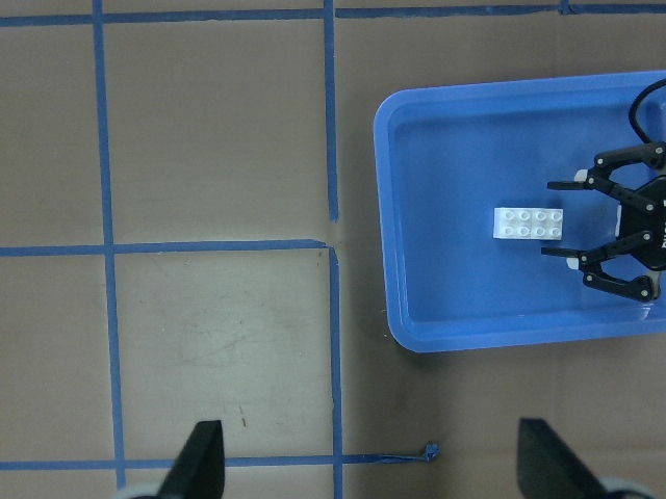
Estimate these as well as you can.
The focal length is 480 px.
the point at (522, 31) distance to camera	0.505 m
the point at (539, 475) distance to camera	0.130 m
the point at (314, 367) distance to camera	0.527 m
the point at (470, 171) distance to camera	0.513 m
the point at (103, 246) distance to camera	0.517 m
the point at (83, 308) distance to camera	0.521 m
